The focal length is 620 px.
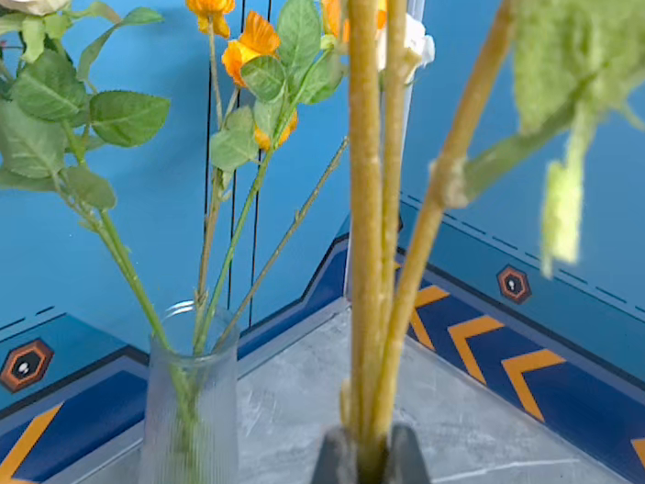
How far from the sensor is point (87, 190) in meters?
0.383

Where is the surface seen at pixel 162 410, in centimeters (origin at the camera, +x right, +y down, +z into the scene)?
(-12.1, 11.5, 52.1)

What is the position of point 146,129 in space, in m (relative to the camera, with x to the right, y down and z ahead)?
(-0.099, -0.061, 0.352)

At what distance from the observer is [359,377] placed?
98mm

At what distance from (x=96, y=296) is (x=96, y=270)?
0.026 metres

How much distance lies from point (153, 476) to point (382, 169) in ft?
1.648

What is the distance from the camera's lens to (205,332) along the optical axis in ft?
1.698

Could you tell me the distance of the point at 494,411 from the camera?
0.752m

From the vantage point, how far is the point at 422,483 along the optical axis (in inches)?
3.35

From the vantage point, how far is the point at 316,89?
1.669ft

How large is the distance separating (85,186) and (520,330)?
583 millimetres

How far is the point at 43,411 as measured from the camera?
0.635 metres

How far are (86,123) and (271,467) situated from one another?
1.360ft

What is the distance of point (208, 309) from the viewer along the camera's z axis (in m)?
0.522

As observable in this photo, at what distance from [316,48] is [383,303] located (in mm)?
431

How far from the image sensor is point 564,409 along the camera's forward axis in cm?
78.4

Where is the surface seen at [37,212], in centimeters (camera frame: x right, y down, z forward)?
(-23.6, -2.8, 54.0)

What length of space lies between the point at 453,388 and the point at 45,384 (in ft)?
1.446
